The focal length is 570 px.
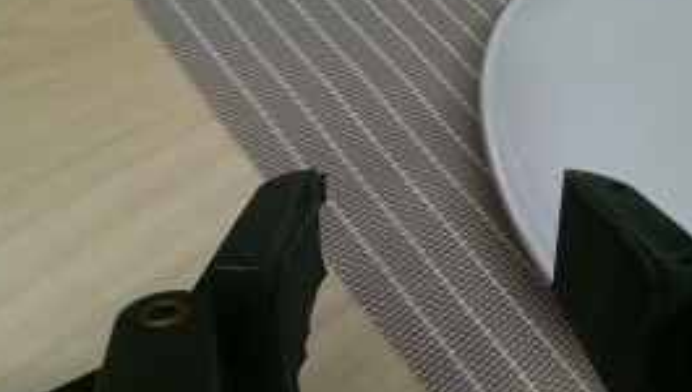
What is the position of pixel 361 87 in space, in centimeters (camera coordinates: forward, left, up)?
(20.1, -0.6, 3.8)

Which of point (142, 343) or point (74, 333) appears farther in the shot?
point (74, 333)

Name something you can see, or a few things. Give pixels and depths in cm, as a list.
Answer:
- brown striped placemat (364, 32): 21.4 cm

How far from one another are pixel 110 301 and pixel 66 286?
13 millimetres

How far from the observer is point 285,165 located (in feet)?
0.598

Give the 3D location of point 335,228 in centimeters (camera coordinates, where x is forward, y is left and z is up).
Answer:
(17.4, 0.3, -1.0)

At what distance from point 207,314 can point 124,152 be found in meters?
0.122

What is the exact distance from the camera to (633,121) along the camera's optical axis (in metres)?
0.208

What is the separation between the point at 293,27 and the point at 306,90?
0.098ft

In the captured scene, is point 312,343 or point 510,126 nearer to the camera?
point 312,343

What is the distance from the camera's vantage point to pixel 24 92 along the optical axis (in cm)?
18.5

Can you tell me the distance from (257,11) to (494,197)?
0.111m

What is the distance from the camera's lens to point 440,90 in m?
0.205

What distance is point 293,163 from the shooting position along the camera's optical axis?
0.600 feet

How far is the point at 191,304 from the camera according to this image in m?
0.073

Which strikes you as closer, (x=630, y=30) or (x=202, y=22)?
(x=202, y=22)

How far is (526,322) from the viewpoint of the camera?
16.6 cm

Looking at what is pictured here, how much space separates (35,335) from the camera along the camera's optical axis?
0.496ft
